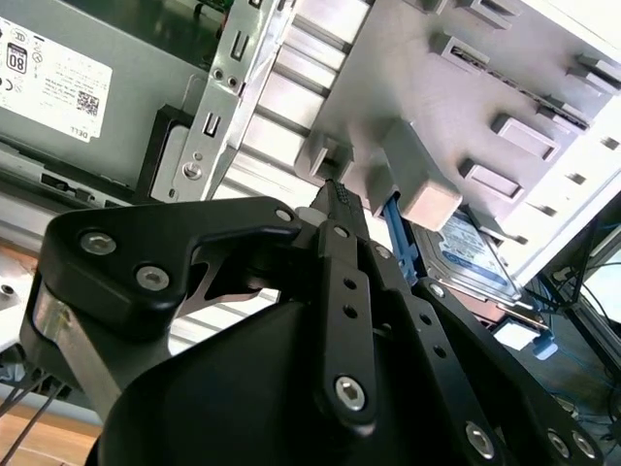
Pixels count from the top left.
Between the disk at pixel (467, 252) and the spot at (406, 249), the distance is 2.2 inches.
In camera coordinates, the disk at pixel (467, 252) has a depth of 11.7 inches.
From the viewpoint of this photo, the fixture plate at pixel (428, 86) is 12.8 inches away.
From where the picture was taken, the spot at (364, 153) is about 14.1 inches away.
